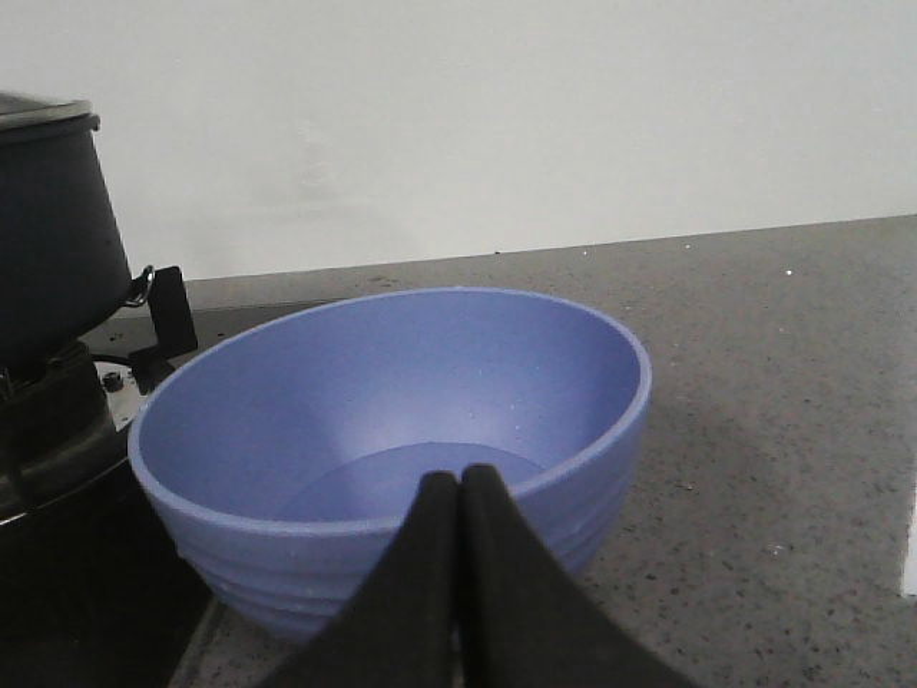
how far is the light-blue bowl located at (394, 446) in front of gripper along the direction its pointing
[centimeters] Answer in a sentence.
The forward distance from the fingertips along the approach axis to the light-blue bowl located at (394, 446) is 14.8 cm.
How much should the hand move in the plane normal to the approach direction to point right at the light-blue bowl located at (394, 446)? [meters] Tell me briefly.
Go 0.026 m to the left and 0.072 m down.
